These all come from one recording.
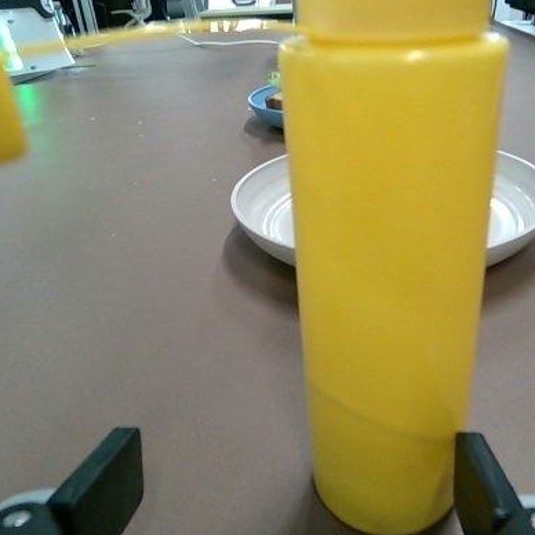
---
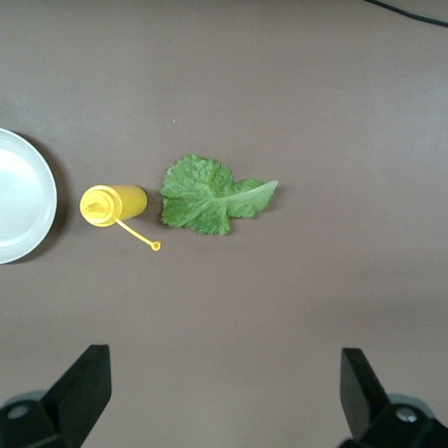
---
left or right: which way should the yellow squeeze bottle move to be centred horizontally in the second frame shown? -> right
